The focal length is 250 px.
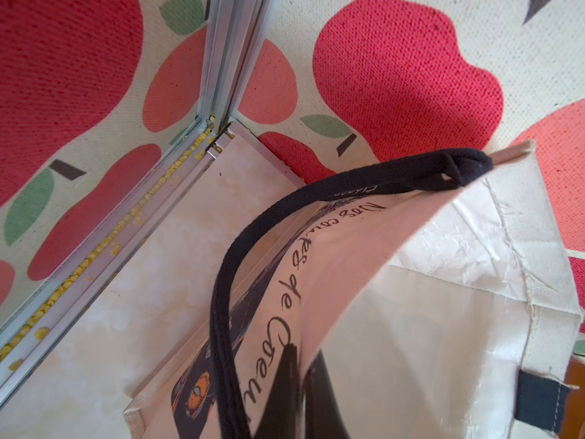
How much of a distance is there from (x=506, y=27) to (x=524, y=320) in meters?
0.224

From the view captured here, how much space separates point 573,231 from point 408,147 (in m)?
0.179

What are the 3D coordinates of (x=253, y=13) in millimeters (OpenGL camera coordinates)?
(-34, 169, -213)

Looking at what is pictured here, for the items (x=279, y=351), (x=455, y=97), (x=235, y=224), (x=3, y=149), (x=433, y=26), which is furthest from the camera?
(x=235, y=224)

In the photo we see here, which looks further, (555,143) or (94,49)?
(555,143)

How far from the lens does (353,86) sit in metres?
0.245

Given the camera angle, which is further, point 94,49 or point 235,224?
point 235,224

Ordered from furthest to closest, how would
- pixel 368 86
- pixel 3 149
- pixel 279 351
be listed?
1. pixel 368 86
2. pixel 3 149
3. pixel 279 351

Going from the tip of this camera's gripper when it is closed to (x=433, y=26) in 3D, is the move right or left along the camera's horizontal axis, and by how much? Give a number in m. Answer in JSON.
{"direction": "right", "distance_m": 0.103}

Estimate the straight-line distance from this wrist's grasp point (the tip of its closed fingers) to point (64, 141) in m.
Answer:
0.196

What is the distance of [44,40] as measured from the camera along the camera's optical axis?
0.375ft

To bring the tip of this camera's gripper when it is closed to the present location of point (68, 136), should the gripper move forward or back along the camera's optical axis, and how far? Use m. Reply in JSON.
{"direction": "forward", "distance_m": 0.071}

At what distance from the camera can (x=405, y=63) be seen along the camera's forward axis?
0.205 m

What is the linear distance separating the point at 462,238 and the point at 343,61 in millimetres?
189

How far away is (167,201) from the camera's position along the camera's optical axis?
314 mm

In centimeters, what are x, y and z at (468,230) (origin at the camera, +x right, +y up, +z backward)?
(15.5, -0.9, -21.4)

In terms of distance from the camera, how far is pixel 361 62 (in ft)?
0.735

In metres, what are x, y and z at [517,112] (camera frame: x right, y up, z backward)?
(0.180, 0.080, -0.192)

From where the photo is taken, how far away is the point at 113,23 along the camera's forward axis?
0.141 metres

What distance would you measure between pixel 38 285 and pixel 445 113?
0.451 metres

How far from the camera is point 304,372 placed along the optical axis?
3.15 inches

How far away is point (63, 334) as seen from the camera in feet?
0.813

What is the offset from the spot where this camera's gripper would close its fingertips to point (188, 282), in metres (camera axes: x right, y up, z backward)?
(-0.127, -0.022, -0.203)

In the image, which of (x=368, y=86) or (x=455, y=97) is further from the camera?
(x=368, y=86)

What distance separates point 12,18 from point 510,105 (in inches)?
11.81

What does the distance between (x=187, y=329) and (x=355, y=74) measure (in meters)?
0.316

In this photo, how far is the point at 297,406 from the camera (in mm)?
71
